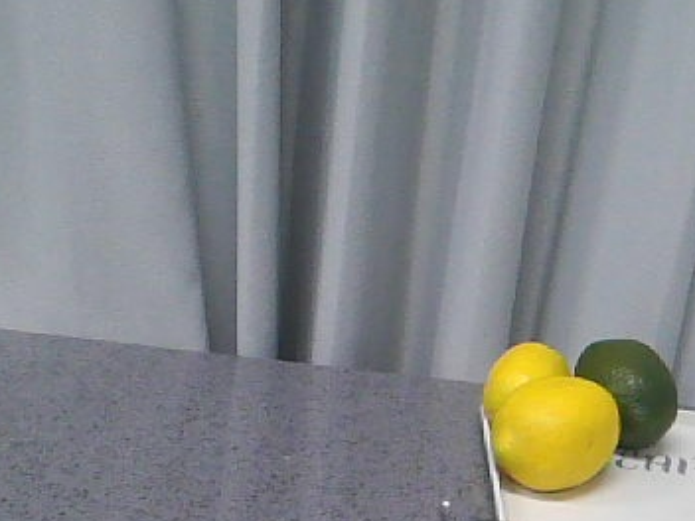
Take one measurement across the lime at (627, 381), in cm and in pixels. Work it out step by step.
True size ≈ 7.4 cm
Edges: (603, 339), (660, 436)
Size in the image = √((660 − 603)² + (436 − 339)²) = 113 px
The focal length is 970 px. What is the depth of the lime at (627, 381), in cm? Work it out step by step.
Depth = focal length × true size / size in the image = 970 × 7.4 / 113 = 63.5 cm
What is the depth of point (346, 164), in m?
0.695
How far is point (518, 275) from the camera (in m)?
0.725
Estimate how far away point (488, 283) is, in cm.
71.3
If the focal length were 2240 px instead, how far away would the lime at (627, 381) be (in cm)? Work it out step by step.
Depth = focal length × true size / size in the image = 2240 × 7.4 / 113 = 146.7 cm
